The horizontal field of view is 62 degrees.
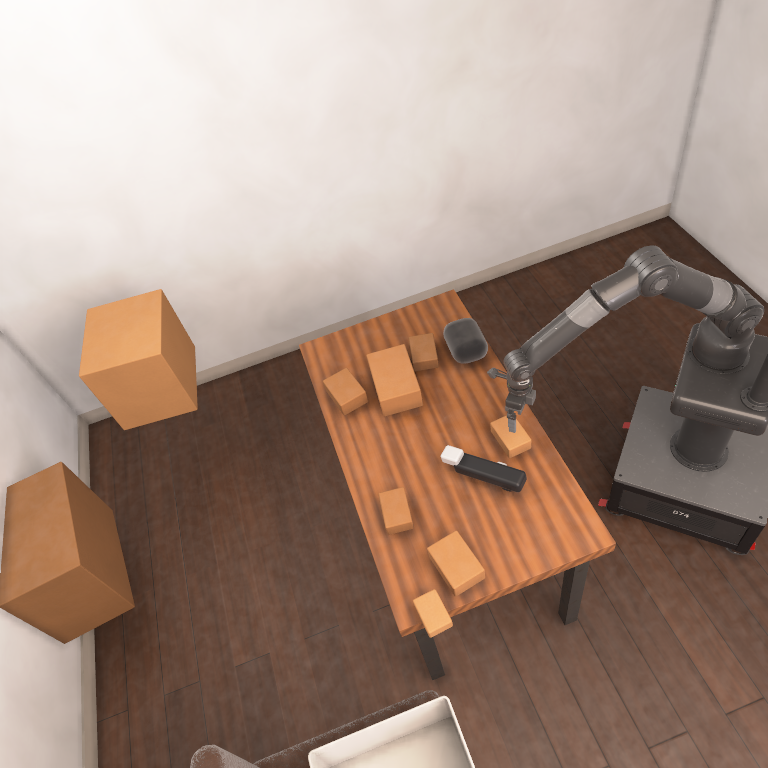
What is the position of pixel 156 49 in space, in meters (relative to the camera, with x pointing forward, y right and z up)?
(2.185, -0.785, 1.154)

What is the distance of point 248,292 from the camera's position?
9.978 ft

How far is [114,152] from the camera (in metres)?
2.383

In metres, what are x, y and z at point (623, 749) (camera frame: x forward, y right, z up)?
(2.046, 0.774, -1.181)

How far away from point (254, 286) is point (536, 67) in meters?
1.578

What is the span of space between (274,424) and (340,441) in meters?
1.089

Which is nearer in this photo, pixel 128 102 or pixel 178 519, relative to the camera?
pixel 128 102

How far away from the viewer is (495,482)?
1862 millimetres

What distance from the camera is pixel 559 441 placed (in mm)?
2798

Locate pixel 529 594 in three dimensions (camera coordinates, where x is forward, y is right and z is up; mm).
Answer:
(2402, 552, -799)

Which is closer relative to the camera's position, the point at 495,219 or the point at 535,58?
the point at 535,58

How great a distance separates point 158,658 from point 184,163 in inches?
76.62

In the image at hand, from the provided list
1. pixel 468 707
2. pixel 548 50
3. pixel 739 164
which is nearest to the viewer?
pixel 468 707

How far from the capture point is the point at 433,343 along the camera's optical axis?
7.352 feet

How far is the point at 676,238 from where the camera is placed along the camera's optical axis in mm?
3479

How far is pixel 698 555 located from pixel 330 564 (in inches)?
56.22

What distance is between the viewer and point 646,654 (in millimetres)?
2209

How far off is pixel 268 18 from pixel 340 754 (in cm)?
235.3

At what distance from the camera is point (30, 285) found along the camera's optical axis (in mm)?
2655

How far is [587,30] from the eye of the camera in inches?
104.18

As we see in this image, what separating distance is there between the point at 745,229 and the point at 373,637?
256.0 cm

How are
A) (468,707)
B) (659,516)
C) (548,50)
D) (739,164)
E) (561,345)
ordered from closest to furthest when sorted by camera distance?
(561,345), (468,707), (659,516), (548,50), (739,164)

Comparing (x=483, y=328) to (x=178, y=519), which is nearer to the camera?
(x=178, y=519)
